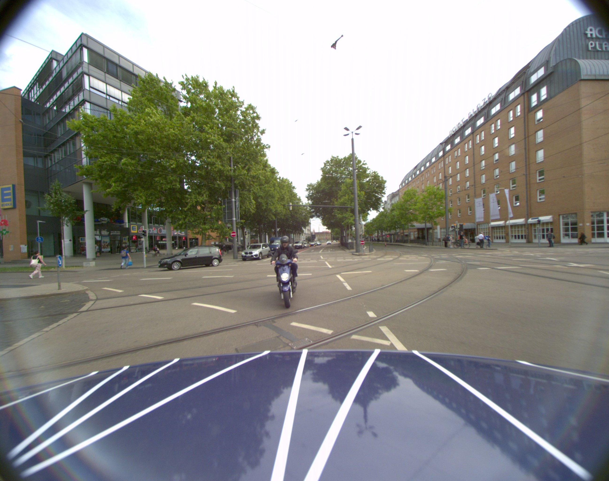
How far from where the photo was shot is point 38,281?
12293 millimetres

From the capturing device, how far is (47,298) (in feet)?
23.4

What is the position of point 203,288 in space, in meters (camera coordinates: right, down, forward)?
(-3.97, 1.76, 8.32)

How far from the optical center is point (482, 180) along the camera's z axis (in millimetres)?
41669

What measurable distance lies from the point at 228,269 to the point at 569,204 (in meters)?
40.4

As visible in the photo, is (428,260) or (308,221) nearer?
(428,260)

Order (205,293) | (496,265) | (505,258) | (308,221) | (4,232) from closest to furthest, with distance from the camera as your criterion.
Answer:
(205,293) < (496,265) < (505,258) < (4,232) < (308,221)

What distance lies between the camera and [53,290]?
27.8 feet

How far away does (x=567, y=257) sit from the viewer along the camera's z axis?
46.3 feet

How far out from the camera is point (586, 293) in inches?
232

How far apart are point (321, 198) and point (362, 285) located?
41.5 m

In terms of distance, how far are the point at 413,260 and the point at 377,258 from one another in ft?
11.1

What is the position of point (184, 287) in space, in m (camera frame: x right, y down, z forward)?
(-4.85, 1.78, 8.58)

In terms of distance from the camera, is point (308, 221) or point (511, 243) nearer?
point (511, 243)

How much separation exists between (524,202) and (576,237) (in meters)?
8.74

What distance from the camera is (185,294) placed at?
7435mm

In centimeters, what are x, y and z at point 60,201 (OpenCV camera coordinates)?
(-2040, -341, 1782)

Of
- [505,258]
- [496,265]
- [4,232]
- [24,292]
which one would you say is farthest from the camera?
[4,232]

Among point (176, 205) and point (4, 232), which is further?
point (4, 232)

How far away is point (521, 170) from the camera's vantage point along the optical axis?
33.0 m

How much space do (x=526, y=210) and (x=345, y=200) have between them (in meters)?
27.1

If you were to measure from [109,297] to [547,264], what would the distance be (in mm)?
19999

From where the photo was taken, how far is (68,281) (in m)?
11.8
